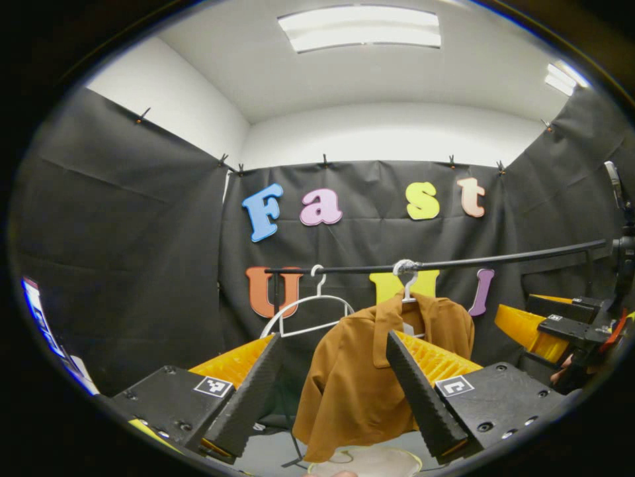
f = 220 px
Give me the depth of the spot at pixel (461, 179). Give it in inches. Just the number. 35.1
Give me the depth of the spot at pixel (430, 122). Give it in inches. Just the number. 56.7
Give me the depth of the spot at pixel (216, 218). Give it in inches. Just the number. 40.2
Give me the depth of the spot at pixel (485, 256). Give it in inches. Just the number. 30.5
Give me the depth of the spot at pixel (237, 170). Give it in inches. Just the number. 49.8
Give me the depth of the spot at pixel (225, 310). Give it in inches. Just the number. 38.0
